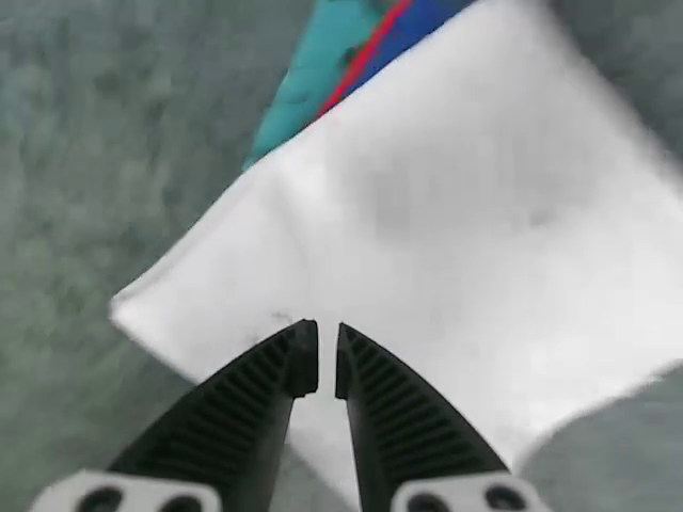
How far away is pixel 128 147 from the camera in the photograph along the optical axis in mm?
204

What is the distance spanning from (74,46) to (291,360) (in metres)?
0.164

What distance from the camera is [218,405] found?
0.097m

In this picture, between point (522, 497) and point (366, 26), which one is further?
point (366, 26)

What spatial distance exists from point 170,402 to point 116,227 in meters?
0.089

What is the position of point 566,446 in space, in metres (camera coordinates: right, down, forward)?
(0.120, 0.107, 0.271)

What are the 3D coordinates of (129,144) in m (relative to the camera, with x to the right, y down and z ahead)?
(-0.094, -0.047, 0.204)

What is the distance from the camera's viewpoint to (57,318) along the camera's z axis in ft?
0.720

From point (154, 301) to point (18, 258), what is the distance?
9.0cm

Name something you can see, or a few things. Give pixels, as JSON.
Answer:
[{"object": "white shirt", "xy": [480, 213]}]

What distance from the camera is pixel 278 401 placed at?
10.4cm

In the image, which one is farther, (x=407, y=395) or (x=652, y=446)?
(x=652, y=446)

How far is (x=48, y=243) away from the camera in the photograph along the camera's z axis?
0.210 metres

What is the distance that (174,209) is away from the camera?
0.698 feet

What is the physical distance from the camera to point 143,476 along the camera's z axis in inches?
3.02

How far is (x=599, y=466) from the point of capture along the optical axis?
27.8 cm

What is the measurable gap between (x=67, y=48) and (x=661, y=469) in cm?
37.3

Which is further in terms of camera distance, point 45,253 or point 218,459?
point 45,253
